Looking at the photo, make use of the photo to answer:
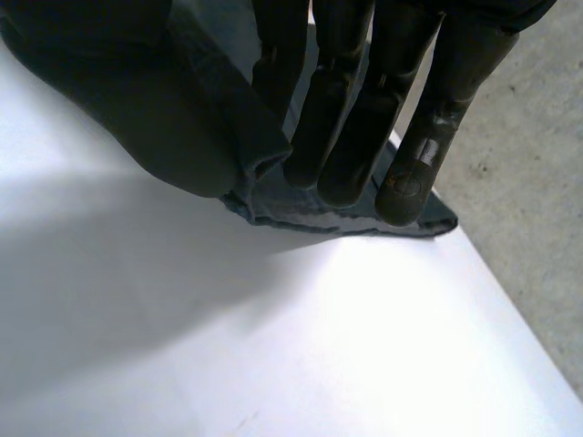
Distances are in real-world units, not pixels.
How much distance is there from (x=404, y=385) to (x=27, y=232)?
8.61 inches

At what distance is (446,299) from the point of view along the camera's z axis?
35.4 cm

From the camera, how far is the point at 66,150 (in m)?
0.150

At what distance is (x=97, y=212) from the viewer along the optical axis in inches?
5.72

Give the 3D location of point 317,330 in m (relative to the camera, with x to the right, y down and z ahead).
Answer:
(0.016, 0.064, 0.197)

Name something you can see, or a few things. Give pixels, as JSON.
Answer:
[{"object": "shorts", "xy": [300, 207]}]

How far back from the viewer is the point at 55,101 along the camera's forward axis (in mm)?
161

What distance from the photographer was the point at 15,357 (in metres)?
0.104

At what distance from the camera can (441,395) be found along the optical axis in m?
0.250

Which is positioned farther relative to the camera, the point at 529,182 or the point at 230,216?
the point at 529,182

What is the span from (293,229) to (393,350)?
0.105 metres

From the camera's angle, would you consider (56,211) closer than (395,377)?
Yes

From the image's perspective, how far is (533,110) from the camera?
0.499m

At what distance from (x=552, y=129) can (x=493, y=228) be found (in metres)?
0.159

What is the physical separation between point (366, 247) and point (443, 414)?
127 millimetres

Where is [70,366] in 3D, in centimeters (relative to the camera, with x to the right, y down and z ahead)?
(-6.9, 4.8, 11.2)

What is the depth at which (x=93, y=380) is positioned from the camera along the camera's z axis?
0.114 metres

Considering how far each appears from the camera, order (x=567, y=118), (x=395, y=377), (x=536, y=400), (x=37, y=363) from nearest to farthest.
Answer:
(x=37, y=363), (x=395, y=377), (x=536, y=400), (x=567, y=118)
